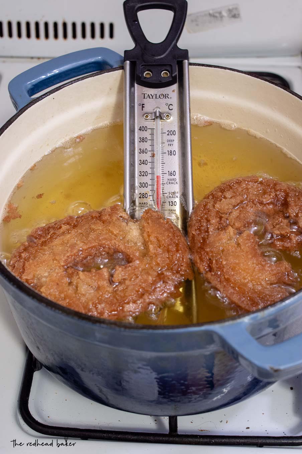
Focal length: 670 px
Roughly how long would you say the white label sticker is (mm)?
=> Around 54 mm, longest side.
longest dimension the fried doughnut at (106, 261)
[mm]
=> Somewhere around 131 mm.
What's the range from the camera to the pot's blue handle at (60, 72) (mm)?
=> I'd say 550 mm.
